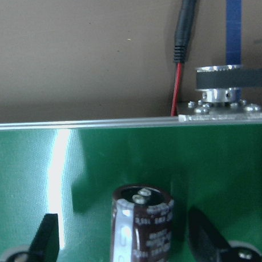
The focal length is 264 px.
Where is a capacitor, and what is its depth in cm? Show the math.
Location: (144, 225)
Edge pixels: (111, 222), (172, 225)
Span in pixels = √((172 − 111)² + (225 − 222)²) = 61 px
Physical span ≈ 2.8 cm
Depth = focal length × physical span ÷ span in pixels = 264 × 2.8 ÷ 61 = 12.1 cm
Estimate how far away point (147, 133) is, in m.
0.142
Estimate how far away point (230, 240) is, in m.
0.142
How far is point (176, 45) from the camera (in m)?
0.187
